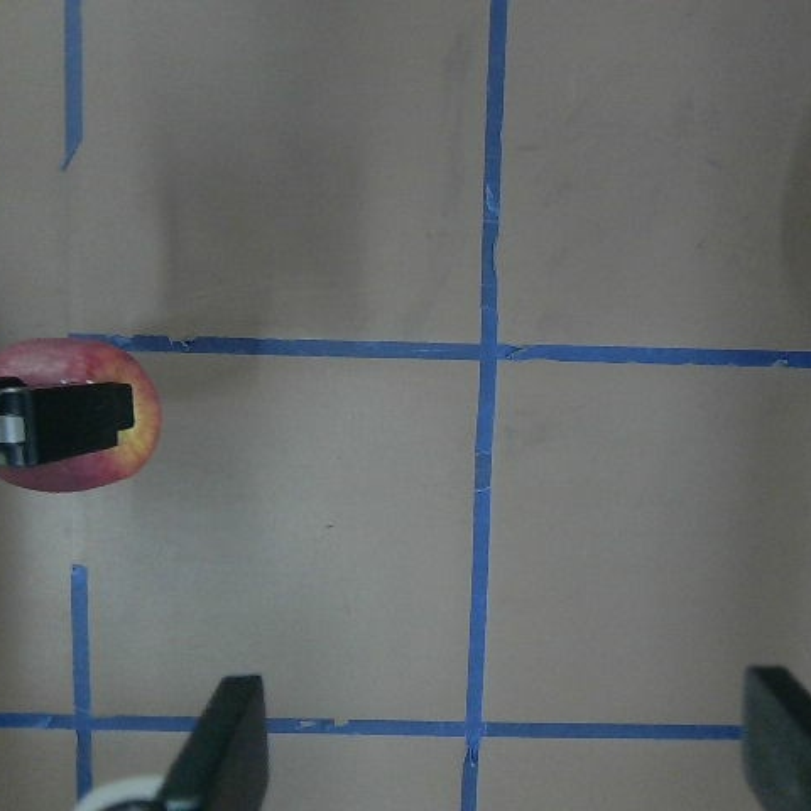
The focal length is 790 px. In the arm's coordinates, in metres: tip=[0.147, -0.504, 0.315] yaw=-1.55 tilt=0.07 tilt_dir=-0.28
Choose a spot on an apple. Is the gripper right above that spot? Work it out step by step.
Apple: at (44, 362)
Going straight down, the gripper lands at: (452, 476)
Error right in the image ≈ -0.199 m
Error up in the image ≈ 0.073 m
Image right, in the arm's axes = (cos(yaw), sin(yaw)) = (cos(-1.55), sin(-1.55)) = (0.021, -1.000)
Image up, in the arm's axes = (-sin(yaw), cos(yaw)) = (1.000, 0.021)
Move = error right · image right + error up · image up = -0.199 · (0.021, -1.000) + 0.073 · (1.000, 0.021) = (0.069, 0.201) m
New position = tip + move = (0.147, -0.504) + (0.069, 0.201) = (0.216, -0.303) m
Length of the move = √(0.069² + 0.201²) = 0.213 m
Lined up (within 0.02 m)? 0.213 ≥ 0.02, so no
